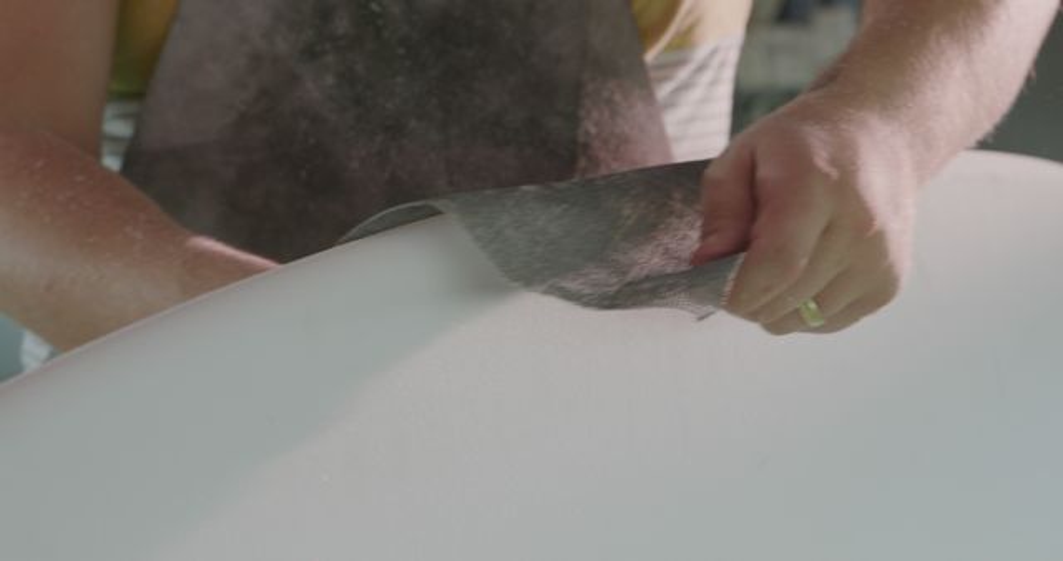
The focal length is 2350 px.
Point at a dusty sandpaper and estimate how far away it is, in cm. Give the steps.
Location: (590, 238)
Edges: (351, 231), (739, 258)
Size in pixels = sqrt((739 - 351)**2 + (258 - 231)**2) = 389 px
True size ~ 22.0 cm
Distance = focal length * true size / size in pixels = 2350 * 22.0 / 389 = 132.9 cm
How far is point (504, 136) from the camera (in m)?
1.70
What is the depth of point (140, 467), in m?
1.21
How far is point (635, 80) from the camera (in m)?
1.76
